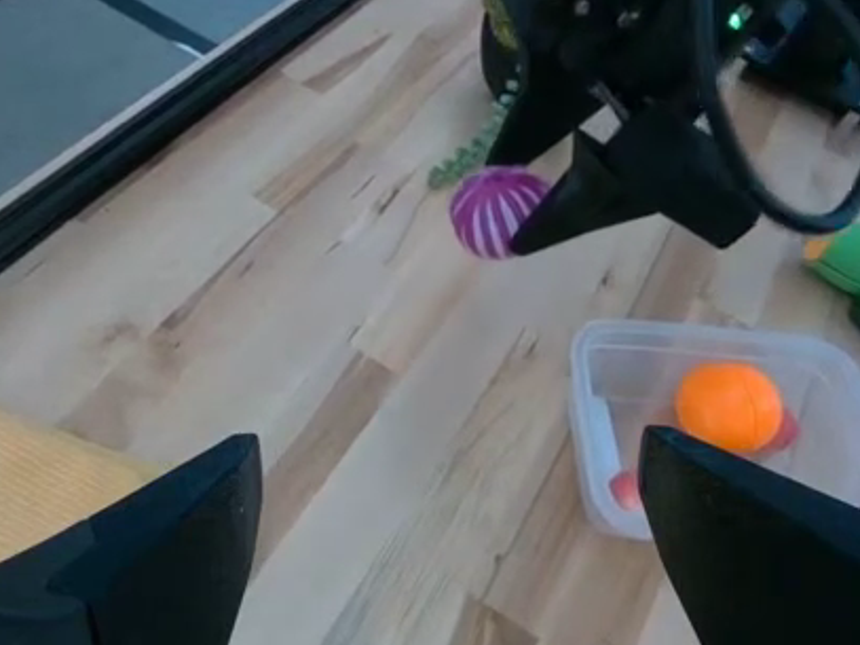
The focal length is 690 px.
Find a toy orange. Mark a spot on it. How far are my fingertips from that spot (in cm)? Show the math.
Where the fingertips would meet: at (447, 461), depth ≈ 11.0 cm
Toy orange: at (727, 400), depth ≈ 37.1 cm
Forward = object depth − fingertip depth = 37.1 − 11.0 = 26.1 cm
Right of the fingertips ≈ 17.7 cm
Down from the fingertips ≈ 1.3 cm
Distance = √(forward² + right² + down²) = √(26.1² + 17.7² + 1.3²) = 31.6 cm
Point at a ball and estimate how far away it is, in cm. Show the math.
Pixel: (497, 195)
Edge pixels: (469, 249), (514, 168)
Apparent span = √((514 − 469)² + (249 − 168)²) = 93 px
Actual span ≈ 4.8 cm
Depth = focal length × actual span ÷ apparent span = 690 × 4.8 ÷ 93 = 35.6 cm
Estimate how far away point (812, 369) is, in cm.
39.5
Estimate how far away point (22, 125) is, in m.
1.653
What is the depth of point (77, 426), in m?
0.356
